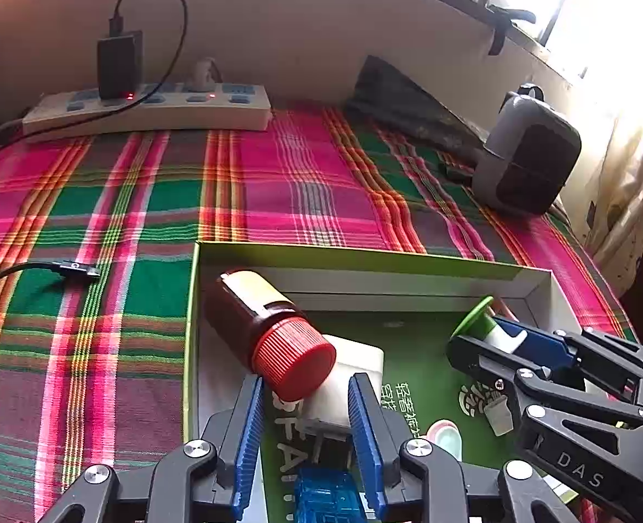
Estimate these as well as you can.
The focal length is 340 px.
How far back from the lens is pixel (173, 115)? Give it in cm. Approx. 27.5 cm
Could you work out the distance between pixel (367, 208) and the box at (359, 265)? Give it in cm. Approx. 9.9 cm
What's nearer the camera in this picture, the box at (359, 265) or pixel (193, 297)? Pixel (193, 297)
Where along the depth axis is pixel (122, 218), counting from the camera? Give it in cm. Approx. 19.1 cm
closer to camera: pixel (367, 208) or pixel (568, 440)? Pixel (568, 440)
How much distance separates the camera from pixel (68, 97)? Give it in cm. Approx. 25.4 cm
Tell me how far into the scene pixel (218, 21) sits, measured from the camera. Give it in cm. Approx. 30.5 cm
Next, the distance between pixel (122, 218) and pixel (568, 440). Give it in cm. Approx. 25.5 cm
